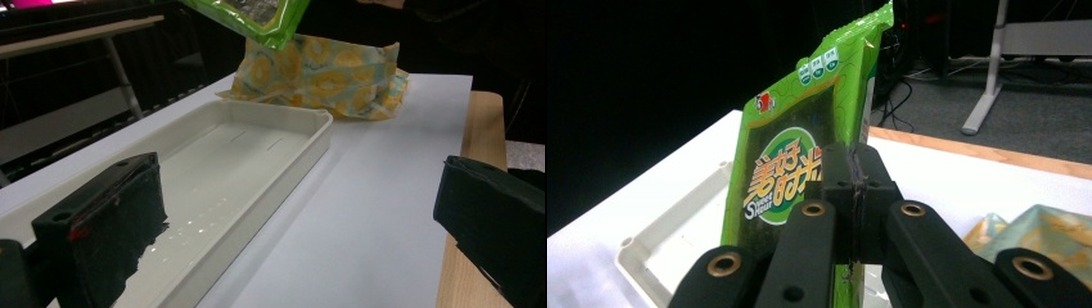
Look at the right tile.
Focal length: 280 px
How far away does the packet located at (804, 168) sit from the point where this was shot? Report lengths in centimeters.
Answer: 13.0
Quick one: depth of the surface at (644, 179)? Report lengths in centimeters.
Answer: 53.3
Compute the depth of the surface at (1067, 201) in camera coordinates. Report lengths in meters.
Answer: 0.298
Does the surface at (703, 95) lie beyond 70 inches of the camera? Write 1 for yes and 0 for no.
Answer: 0
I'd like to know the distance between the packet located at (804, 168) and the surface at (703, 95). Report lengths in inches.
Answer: 51.3
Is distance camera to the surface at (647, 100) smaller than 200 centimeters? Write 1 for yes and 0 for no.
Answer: 1
